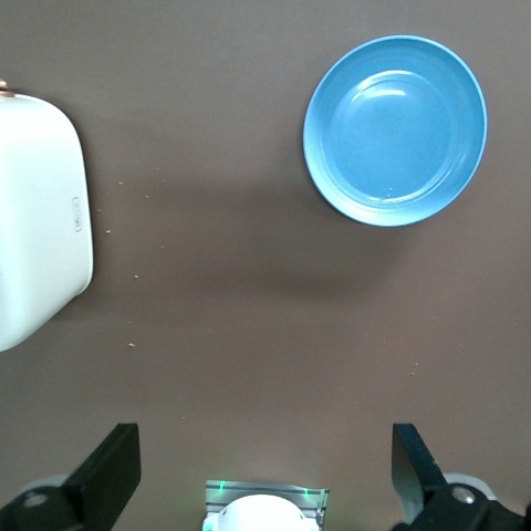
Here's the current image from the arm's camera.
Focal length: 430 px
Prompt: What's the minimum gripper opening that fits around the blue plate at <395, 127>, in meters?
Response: 0.196 m.

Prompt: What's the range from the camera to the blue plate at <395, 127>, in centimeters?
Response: 47.8 cm.

